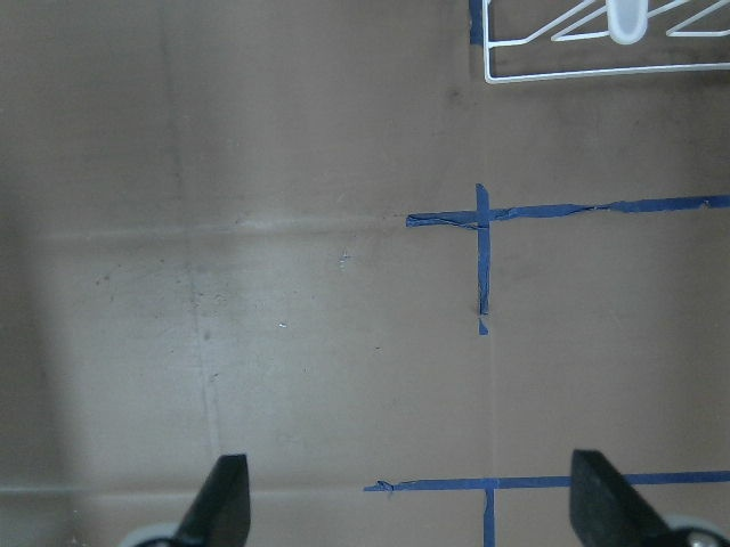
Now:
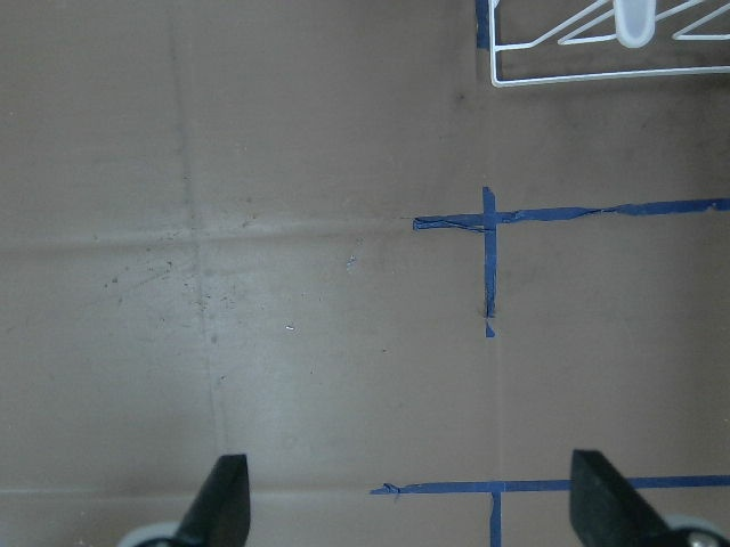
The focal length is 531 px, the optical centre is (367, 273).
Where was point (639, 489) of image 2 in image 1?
[632, 486]
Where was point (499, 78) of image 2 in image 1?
[492, 74]
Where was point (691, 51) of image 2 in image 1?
[684, 48]
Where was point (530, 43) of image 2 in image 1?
[524, 40]
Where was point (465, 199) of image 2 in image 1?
[459, 196]
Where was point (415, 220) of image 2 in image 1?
[409, 217]
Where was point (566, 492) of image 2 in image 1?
[564, 491]
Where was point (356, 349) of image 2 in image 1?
[349, 346]
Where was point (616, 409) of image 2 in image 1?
[609, 406]
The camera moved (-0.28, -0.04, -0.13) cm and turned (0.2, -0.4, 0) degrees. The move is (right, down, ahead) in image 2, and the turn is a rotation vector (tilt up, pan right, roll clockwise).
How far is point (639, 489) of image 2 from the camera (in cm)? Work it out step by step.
Match in image 1: (632, 486)
Lens distortion: small
Without the rotation = (632, 486) rotated by (-0.2, 0.4, 0) degrees = (637, 489)
Disparity in x = 637 − 639 = -2 px, too small to triangulate
Estimated depth ≈ 46.8 cm
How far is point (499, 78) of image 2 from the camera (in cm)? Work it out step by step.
Match in image 1: (492, 74)
Lens distortion: small
Without the rotation = (492, 74) rotated by (-0.2, 0.4, 0) degrees = (496, 76)
Disparity in x = 496 − 499 = -3 px, too small to triangulate
Estimated depth ≈ 42.3 cm
